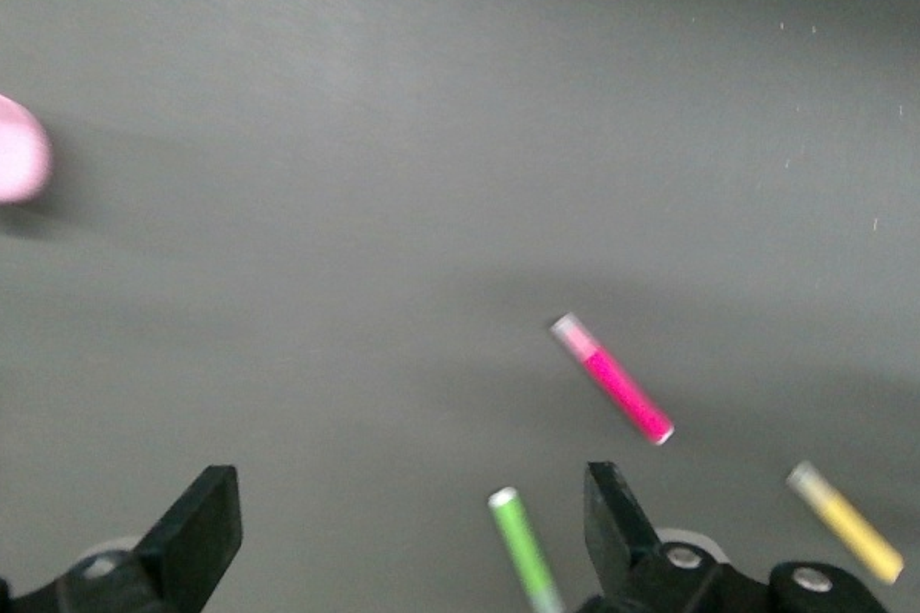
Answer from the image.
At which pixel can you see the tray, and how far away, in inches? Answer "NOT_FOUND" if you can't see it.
NOT_FOUND
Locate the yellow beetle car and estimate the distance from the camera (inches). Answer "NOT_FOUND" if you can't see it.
NOT_FOUND
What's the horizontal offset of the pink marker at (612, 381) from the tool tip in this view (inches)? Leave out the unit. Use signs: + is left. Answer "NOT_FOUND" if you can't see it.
-5.4
